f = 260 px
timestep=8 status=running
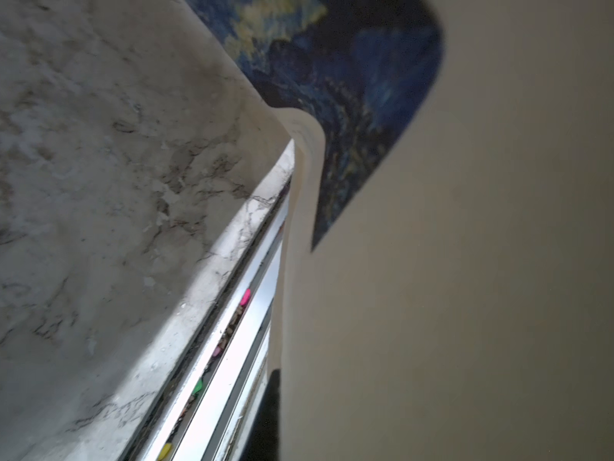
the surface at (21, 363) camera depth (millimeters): 109
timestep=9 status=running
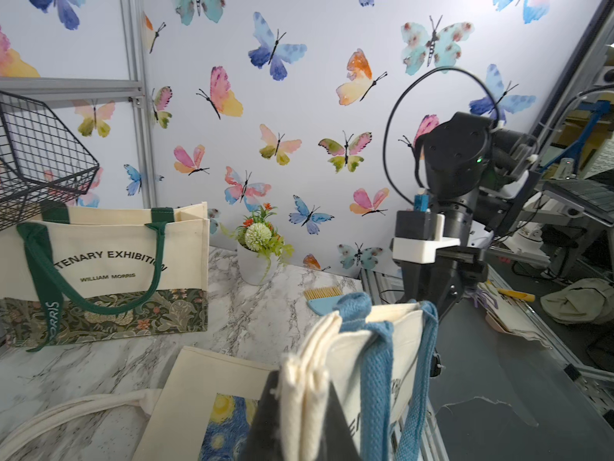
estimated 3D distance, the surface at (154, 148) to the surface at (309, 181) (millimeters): 476
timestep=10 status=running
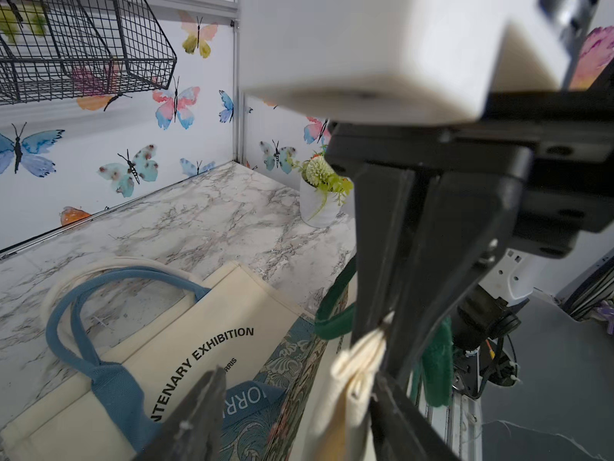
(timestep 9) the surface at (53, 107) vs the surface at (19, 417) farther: surface at (53, 107)
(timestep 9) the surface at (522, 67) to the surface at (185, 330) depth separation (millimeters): 111
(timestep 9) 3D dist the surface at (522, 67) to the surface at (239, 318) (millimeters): 872
